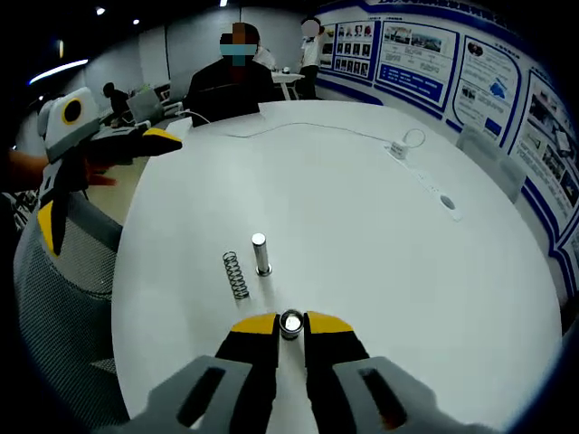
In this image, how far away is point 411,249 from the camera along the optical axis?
0.225 meters

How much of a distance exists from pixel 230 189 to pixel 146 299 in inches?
8.03

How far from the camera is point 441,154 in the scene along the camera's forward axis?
0.478 meters

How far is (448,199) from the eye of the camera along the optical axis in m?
0.308

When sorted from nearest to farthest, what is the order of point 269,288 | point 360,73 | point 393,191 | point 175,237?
1. point 269,288
2. point 175,237
3. point 393,191
4. point 360,73

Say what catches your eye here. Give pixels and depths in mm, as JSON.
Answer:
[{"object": "loose silver coil spring", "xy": [233, 274], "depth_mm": 185}, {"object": "bare silver metal pin", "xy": [261, 254], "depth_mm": 165}]

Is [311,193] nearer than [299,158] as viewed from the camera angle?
Yes

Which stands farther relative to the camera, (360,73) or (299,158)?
(360,73)

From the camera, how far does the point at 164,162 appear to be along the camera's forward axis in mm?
350

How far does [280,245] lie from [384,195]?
199 millimetres

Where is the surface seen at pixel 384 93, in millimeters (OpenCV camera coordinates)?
(1270, -1819, 1965)

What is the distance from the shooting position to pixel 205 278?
0.189 meters

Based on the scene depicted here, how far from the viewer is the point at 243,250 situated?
0.216 metres

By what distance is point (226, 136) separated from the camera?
0.422 m

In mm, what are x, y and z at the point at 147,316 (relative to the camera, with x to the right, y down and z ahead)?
(-161, 103, 148)

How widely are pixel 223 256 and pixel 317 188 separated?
17.4 centimetres

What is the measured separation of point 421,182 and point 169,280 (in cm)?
47.3

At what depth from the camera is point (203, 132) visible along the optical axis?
0.455 m
